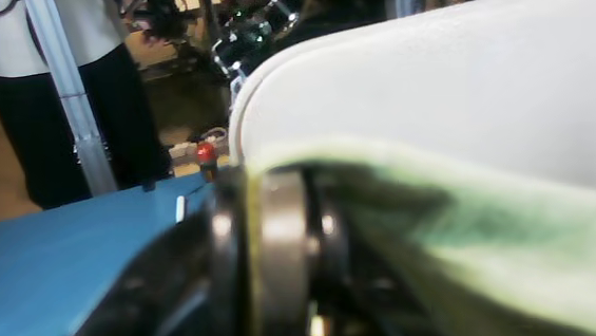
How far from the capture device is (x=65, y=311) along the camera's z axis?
0.953 metres

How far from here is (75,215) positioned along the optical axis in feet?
4.145

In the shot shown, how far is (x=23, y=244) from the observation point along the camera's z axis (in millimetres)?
1193

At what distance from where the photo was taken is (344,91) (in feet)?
1.307

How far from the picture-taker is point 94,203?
1.298 metres

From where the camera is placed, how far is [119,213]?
1.226m

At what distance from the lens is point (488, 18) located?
41.2 centimetres

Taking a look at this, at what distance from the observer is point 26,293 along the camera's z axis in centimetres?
102.6

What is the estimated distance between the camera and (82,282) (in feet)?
3.352
